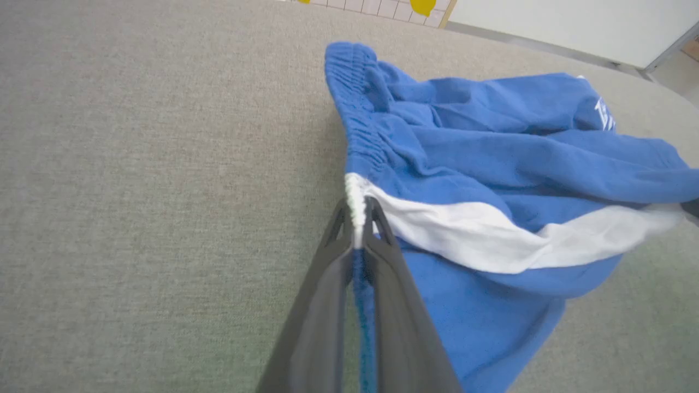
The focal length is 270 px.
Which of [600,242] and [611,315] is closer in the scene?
[600,242]

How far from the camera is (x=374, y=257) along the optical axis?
0.077 meters

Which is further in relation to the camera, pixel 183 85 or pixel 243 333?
pixel 183 85

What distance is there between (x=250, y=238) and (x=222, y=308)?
3.7 centimetres

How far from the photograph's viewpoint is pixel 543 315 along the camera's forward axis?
14.9 cm

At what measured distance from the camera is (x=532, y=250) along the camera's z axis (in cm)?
13.2

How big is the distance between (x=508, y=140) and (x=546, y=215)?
49 mm

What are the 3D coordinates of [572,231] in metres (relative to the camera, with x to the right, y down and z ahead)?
(0.123, 0.026, 0.142)

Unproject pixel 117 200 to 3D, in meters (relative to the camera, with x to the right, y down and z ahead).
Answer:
(-0.127, 0.008, 0.142)

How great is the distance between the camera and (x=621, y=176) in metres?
0.153

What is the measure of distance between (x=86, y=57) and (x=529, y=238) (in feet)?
1.036

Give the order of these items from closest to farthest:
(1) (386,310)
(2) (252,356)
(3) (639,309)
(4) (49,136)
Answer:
(1) (386,310) < (2) (252,356) < (4) (49,136) < (3) (639,309)

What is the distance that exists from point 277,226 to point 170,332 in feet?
0.229

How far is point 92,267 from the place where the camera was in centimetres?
12.5

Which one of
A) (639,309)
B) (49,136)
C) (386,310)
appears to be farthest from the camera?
(639,309)

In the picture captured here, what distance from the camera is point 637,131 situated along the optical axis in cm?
29.2

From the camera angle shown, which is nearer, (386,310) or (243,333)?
(386,310)

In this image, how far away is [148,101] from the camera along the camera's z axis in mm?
176

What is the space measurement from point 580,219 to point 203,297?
0.209 metres

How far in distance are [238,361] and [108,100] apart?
184 mm

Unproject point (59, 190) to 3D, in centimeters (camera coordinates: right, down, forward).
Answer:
(-15.8, 0.3, 13.8)

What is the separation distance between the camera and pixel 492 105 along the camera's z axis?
0.589ft

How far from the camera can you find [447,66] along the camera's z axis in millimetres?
273
